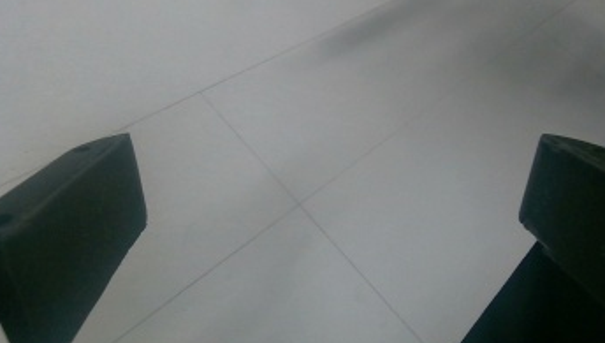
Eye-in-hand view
**How far does the camera sit from point <456, 116>?**
27.1 centimeters

**Is point <60, 2> or is point <109, 268> the farther one from the camera?**
Point <60, 2>

**i need the depth for point <523, 238>**
23.1 centimeters

**Tell me the distance from the viewpoint to point <331, 150>.**
23.4 centimeters

**What depth does the camera see point <99, 134> at?**
20.6 centimeters

